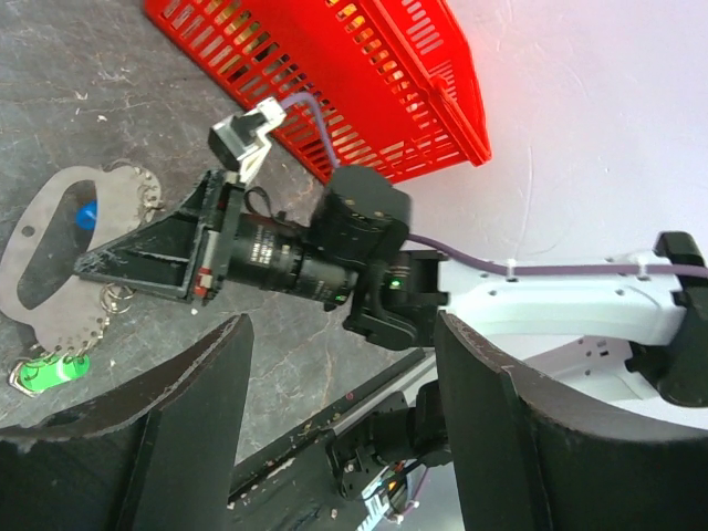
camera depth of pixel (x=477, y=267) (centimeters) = 40
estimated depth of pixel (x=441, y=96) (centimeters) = 56
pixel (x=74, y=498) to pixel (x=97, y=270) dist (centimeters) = 32
